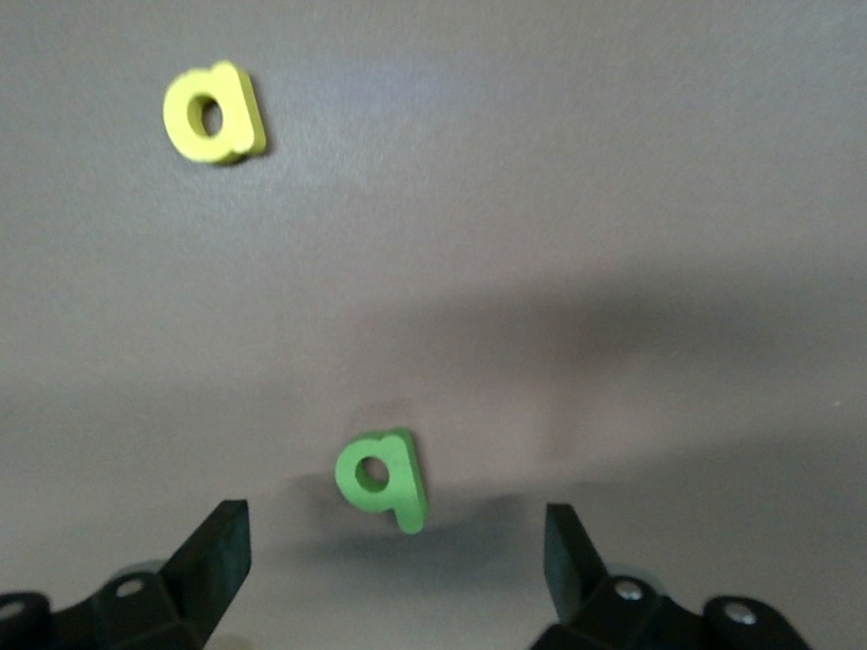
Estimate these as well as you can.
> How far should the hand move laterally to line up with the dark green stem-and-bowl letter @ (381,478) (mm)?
7 mm to the left
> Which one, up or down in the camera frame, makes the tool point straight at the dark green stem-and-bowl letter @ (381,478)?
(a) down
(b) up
b
